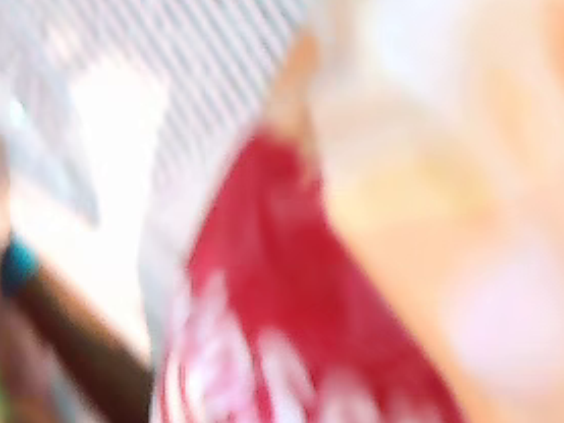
Prompt: How far away does the point at (339, 182) sit from the point where this was shot? Roughly is fine. Write numbers in words.
Response: ten centimetres

Prompt: Range to the point at (261, 21)? Roughly is fine. Write numbers in words.
Response: sixteen centimetres

Prompt: Which is further off, the point at (412, 145) or the point at (214, 23)?
Response: the point at (214, 23)

Prompt: Along the viewing direction, how far away is the point at (308, 129)? Roughly is fine. Write numbers in words.
Response: eleven centimetres

Prompt: Camera distance of the point at (316, 151)? Roughly is fine. Write numbers in words.
Response: ten centimetres

Prompt: How far does the point at (261, 21) sit from the point at (373, 255)? Roughly is fine. Write numbers in words.
Response: seven centimetres

